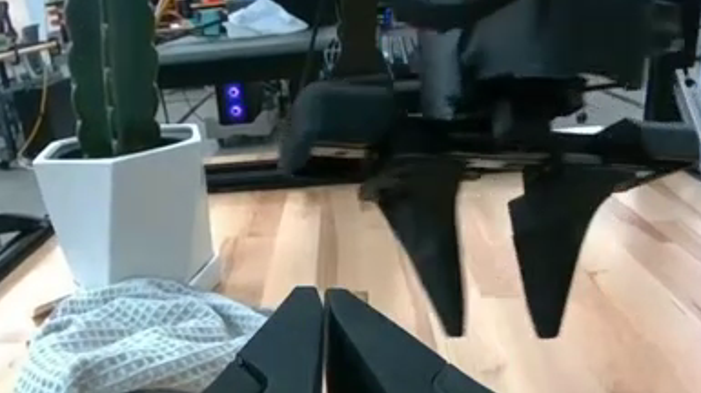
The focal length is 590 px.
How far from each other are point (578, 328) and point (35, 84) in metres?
3.61

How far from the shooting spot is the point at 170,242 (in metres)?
0.45

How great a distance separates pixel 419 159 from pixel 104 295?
0.26 m

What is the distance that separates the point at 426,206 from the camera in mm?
260

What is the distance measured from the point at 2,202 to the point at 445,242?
317.6 cm

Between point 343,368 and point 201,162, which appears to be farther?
point 201,162

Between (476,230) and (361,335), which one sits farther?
(476,230)

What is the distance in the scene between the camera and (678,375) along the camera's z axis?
1.207ft

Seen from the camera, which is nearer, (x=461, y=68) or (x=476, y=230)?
(x=461, y=68)

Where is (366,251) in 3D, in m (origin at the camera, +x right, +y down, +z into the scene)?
(0.013, 0.052, 0.554)

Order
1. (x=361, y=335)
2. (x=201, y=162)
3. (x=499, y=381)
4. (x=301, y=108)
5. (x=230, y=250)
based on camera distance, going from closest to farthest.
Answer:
(x=361, y=335) < (x=301, y=108) < (x=499, y=381) < (x=201, y=162) < (x=230, y=250)

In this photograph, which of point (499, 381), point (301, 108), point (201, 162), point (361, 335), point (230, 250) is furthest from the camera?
point (230, 250)

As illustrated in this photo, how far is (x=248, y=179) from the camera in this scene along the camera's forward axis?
743 mm

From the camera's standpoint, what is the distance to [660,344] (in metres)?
0.40

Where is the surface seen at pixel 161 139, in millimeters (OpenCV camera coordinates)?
(-152, -46, 458)

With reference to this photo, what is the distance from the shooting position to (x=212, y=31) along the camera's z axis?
1249 millimetres

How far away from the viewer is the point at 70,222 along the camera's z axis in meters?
0.43

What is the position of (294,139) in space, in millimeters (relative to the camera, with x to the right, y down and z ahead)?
(-25, -25, 257)

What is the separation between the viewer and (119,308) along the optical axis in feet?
1.23

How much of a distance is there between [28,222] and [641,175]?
0.58 m

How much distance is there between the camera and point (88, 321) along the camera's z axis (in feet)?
1.18

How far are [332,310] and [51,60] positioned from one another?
3991 millimetres

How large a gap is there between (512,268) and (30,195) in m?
3.01
